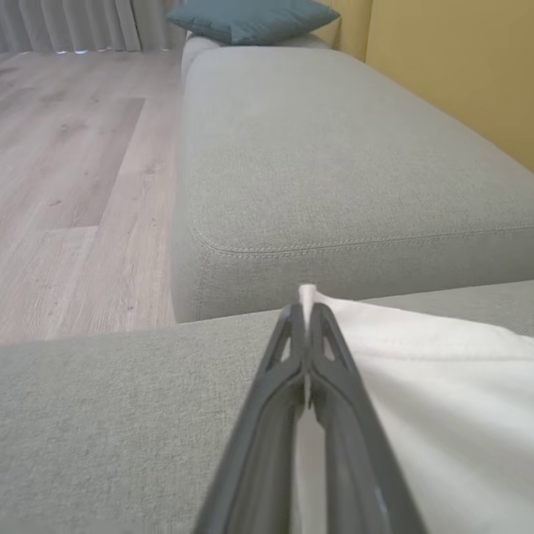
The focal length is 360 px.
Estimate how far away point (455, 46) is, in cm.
79.5
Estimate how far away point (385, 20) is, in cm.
109.1
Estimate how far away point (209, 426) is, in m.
0.20
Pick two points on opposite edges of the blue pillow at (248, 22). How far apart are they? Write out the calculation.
Physical size ≈ 60.5 cm
Endpoints: (170, 22), (329, 22)
Size in the image = 329 − 170 = 159 px
